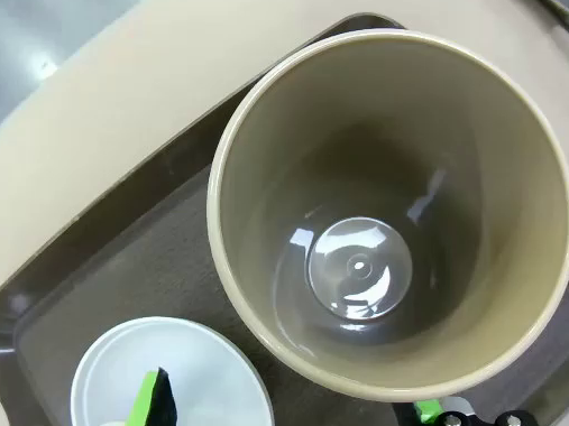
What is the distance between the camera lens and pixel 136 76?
0.27 m

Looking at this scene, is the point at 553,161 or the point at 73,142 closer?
the point at 553,161

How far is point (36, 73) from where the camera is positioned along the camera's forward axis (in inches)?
49.31

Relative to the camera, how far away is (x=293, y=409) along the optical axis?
8.59 inches

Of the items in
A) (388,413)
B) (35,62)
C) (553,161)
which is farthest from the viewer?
(35,62)

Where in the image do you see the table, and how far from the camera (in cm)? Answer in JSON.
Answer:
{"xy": [126, 95], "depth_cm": 27.0}

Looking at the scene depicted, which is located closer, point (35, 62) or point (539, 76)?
point (539, 76)

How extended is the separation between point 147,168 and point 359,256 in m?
0.14

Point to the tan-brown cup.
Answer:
(394,212)

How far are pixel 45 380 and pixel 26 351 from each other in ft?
0.08

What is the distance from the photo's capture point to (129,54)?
27.8cm

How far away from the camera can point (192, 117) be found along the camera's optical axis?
0.866ft

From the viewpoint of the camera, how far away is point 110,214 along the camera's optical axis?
0.778 feet

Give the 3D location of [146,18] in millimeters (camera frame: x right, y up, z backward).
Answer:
(-107, 157, -287)

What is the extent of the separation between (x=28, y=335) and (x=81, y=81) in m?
0.19

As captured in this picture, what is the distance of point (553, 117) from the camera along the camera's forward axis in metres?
0.27

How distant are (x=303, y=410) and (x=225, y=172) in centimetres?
17.1

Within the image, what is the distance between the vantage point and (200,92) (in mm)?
268

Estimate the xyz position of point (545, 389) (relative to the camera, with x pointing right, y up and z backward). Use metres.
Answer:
(0.174, -0.113, -0.211)
